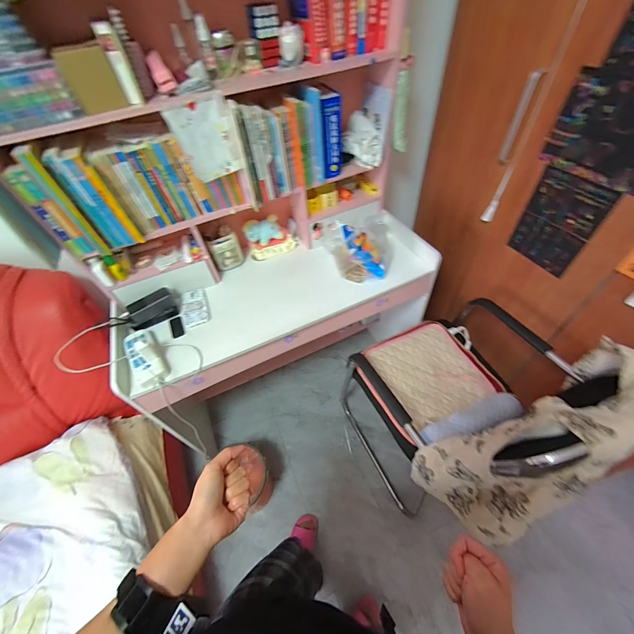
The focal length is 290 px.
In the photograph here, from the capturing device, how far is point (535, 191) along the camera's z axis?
85.9cm

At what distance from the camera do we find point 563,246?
33.55 inches

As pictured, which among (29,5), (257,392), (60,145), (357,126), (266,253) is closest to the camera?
(29,5)

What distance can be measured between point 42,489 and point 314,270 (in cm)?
107.5

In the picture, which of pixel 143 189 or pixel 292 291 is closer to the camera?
pixel 143 189

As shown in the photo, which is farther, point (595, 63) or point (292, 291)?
point (292, 291)

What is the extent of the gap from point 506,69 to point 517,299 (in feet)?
2.328

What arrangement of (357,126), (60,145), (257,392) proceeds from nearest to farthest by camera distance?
1. (60,145)
2. (357,126)
3. (257,392)

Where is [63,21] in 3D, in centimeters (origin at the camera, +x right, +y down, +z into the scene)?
(-46.6, -54.4, 52.8)

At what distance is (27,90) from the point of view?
1.789 ft

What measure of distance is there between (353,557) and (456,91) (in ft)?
5.517

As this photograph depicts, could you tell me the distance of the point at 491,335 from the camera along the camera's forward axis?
1.254 m

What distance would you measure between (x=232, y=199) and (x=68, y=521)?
1.022 m

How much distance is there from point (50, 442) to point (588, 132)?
5.802ft

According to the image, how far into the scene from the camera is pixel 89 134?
658 mm

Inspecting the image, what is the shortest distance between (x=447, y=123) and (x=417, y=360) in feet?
2.895

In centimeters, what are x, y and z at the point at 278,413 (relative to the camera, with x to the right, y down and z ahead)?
(-19.6, 49.2, 146.3)

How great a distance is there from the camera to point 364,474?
1245 millimetres

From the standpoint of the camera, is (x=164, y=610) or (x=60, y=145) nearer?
(x=164, y=610)

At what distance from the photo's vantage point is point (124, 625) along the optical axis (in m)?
0.274

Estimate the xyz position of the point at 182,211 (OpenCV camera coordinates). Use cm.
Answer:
(-38.8, -30.5, 83.0)

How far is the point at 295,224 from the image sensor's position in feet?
3.651

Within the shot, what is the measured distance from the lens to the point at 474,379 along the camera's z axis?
1029 mm
